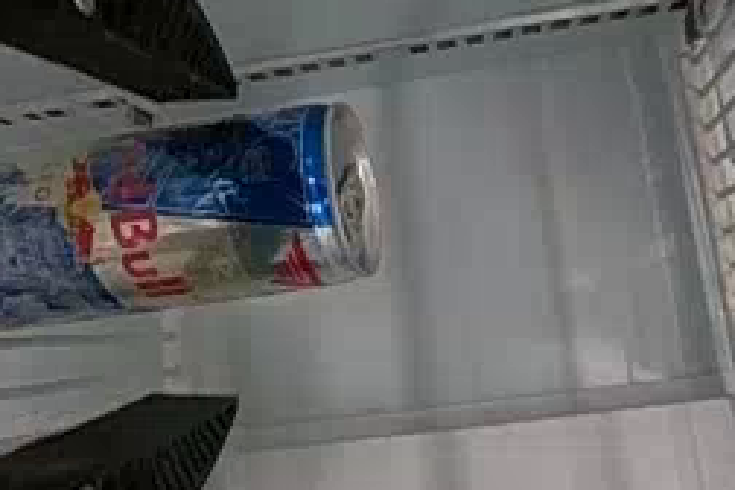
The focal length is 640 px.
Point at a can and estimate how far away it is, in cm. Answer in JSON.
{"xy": [214, 211], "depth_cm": 16.2}
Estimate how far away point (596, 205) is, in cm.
32.8
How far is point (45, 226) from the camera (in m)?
0.167
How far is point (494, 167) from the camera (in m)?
0.336
